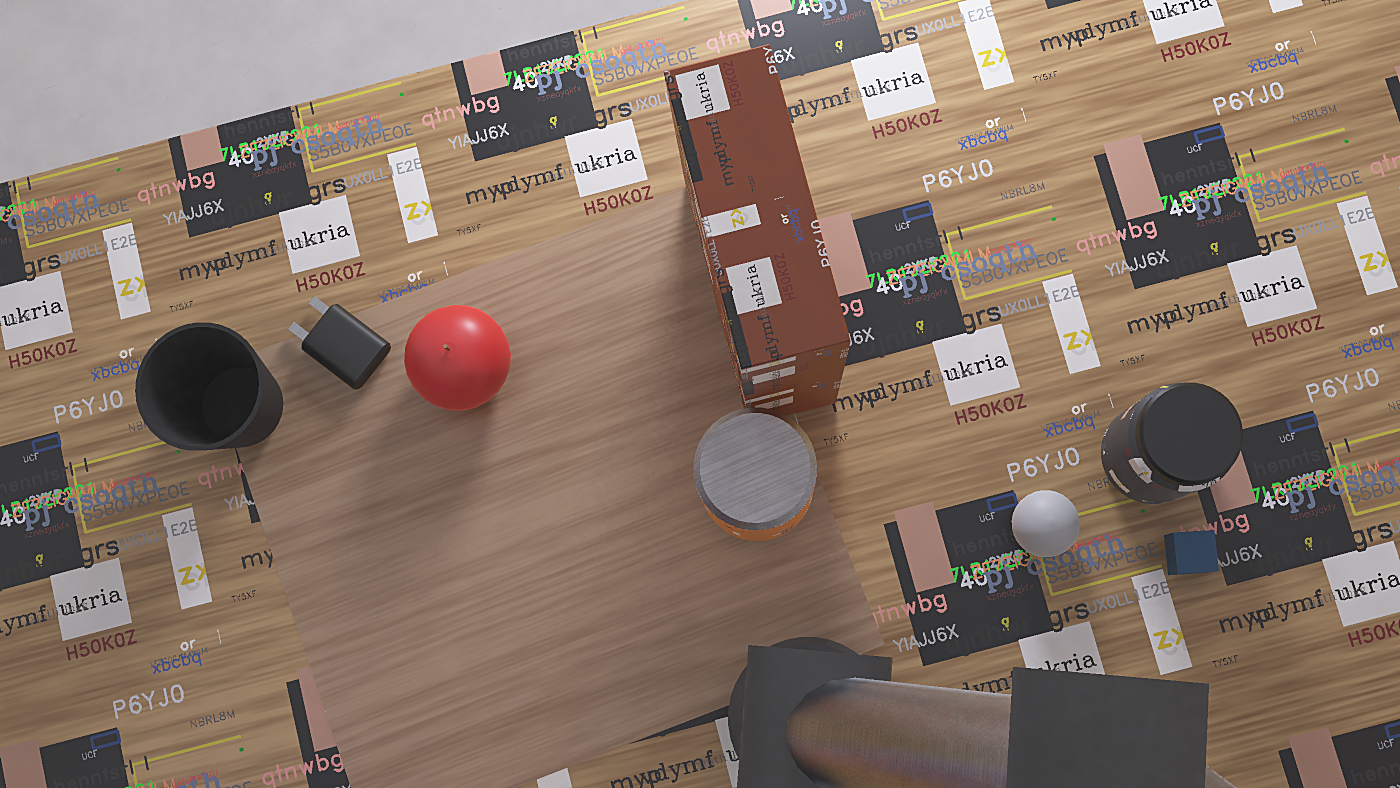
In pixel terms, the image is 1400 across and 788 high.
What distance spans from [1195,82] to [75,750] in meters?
0.870

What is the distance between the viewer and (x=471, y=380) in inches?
42.15

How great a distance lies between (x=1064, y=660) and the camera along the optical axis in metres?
1.083

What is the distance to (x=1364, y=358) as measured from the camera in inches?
43.46

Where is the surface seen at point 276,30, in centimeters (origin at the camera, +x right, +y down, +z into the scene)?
(-47.3, -40.6, 187.5)

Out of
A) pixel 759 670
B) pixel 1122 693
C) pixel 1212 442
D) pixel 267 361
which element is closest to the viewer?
pixel 1122 693

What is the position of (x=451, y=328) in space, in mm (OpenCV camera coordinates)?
(-159, -42, 1071)

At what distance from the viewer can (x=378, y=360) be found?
3.685 feet

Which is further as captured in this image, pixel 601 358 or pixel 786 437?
pixel 601 358

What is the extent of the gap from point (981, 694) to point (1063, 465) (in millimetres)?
382

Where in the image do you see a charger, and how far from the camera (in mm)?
(343,344), 1119 mm

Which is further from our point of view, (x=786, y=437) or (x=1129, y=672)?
(x=1129, y=672)

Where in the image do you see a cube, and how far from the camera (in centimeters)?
[1191, 552], 106.4 centimeters

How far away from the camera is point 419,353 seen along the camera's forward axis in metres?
1.072

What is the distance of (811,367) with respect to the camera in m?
0.944

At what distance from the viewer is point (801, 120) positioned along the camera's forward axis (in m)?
1.145

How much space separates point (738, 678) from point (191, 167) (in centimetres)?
51.4

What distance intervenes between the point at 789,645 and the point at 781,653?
187 millimetres

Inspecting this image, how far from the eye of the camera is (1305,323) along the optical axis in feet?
3.638
